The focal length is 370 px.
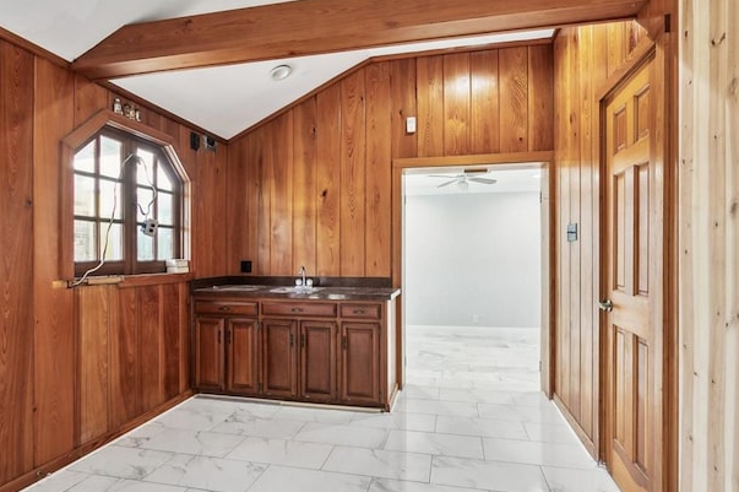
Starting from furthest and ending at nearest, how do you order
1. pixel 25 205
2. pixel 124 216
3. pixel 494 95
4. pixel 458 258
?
pixel 458 258
pixel 494 95
pixel 124 216
pixel 25 205

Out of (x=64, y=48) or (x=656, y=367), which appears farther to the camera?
(x=64, y=48)

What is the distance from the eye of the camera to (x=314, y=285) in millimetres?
3693

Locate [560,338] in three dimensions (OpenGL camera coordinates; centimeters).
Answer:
(159, -76, -308)

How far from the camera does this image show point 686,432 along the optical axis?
1.39 meters

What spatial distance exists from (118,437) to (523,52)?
4431 mm

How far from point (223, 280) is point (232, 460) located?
1.89 meters

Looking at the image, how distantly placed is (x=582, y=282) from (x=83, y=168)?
136 inches

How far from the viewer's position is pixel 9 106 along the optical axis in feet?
6.51

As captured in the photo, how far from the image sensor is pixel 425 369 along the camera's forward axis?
4.16 meters

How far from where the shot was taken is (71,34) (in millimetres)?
2115

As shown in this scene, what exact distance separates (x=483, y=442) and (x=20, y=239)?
3.03 meters

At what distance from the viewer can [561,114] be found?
119 inches

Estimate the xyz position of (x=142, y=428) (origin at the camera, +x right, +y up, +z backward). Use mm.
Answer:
(-1669, -1345, -2727)

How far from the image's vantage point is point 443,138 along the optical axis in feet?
11.4

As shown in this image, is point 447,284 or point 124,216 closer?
point 124,216

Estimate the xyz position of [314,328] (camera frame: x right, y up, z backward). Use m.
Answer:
(-0.47, -0.70, -3.14)

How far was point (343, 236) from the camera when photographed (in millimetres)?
3641

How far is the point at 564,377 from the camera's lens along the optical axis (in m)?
2.93

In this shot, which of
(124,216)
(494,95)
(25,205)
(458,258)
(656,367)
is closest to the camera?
(656,367)

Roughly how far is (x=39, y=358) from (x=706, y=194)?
324 cm

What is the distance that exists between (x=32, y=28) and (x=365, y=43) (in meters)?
1.77

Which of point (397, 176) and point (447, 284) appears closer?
point (397, 176)
